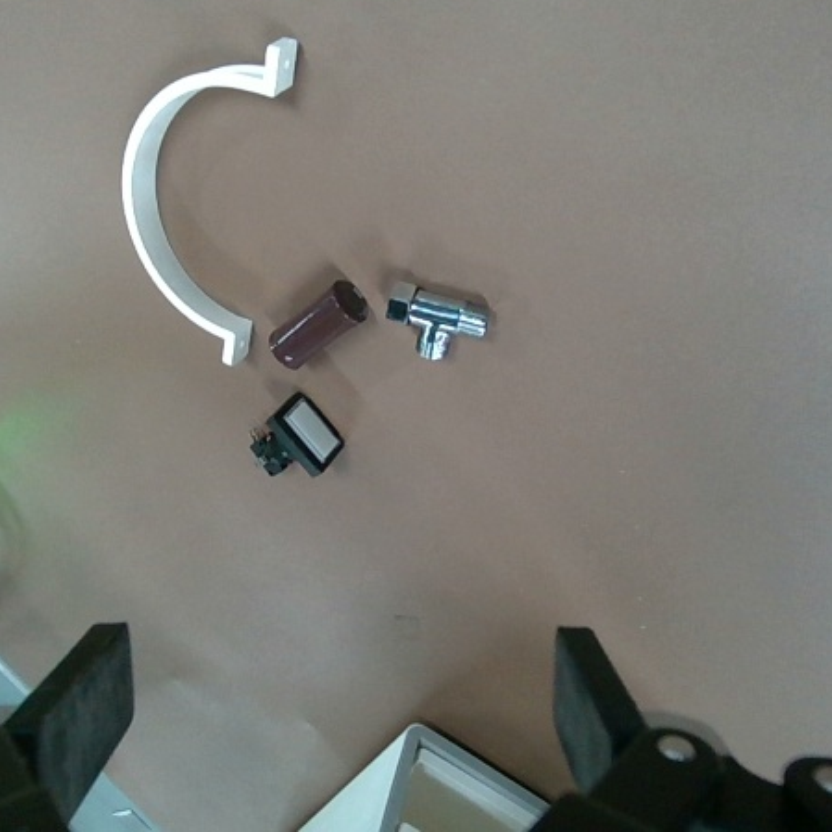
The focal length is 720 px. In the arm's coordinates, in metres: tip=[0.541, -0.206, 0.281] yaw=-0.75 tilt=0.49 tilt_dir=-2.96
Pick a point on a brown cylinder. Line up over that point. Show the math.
Brown cylinder: pixel (338, 308)
Going straight down, the gripper lands at: (518, 282)
Error right in the image ≈ -0.102 m
Error up in the image ≈ -0.017 m
Image right, in the arm's axes = (cos(yaw), sin(yaw)) = (cos(-0.75), sin(-0.75)) = (0.732, -0.682)
Image up, in the arm's axes = (-sin(yaw), cos(yaw)) = (0.682, 0.732)
Move = error right × image right + error up × image up = -0.102 × (0.732, -0.682) + (-0.017) × (0.682, 0.732) = (-0.086, 0.057) m
Goal = tip + move = (0.541, -0.206) + (-0.086, 0.057) = (0.455, -0.149) m
Length of the move = √((-0.086)² + 0.057²) = 0.103 m
Lined up already (within 0.02 m)? 0.103 ≥ 0.02, so no
